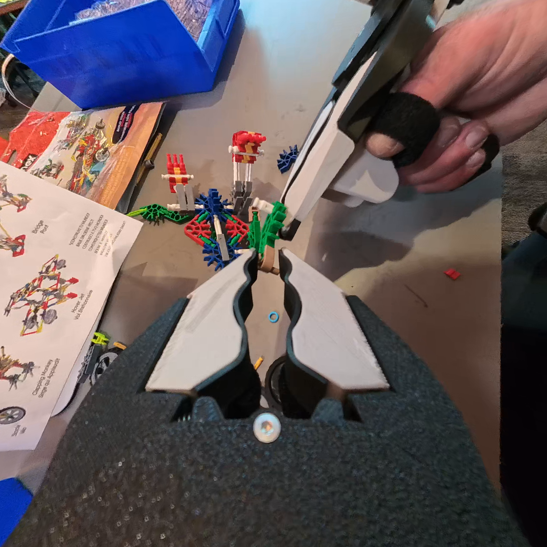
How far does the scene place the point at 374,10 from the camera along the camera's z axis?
15.5cm

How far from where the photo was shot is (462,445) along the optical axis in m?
0.05

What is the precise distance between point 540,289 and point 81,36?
21.54 inches

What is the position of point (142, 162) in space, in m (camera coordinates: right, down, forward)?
(-0.177, -0.150, 0.321)

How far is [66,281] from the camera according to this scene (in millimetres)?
160

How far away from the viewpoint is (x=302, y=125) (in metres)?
0.28

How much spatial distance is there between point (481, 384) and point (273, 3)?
55.2 cm

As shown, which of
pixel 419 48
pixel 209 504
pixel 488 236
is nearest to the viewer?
pixel 209 504

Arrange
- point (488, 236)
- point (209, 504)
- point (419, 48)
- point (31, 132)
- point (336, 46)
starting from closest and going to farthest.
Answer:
point (209, 504) → point (419, 48) → point (488, 236) → point (336, 46) → point (31, 132)

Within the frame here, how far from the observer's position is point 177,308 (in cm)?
8.8

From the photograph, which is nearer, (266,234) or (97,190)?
(266,234)

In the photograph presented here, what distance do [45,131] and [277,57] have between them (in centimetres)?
41.9

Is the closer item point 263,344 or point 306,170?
point 306,170

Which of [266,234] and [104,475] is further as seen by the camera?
[266,234]

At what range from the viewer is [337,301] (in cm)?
9.3

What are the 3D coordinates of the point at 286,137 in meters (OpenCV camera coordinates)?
(0.015, -0.160, 0.282)

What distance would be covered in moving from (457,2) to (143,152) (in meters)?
0.33

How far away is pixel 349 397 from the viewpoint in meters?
0.06

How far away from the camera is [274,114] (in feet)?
0.98

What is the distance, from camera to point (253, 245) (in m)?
0.15

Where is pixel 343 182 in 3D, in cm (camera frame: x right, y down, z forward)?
(4.2, -5.4, 14.3)

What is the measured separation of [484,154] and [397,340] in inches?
6.44

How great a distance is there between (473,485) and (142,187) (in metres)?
0.38
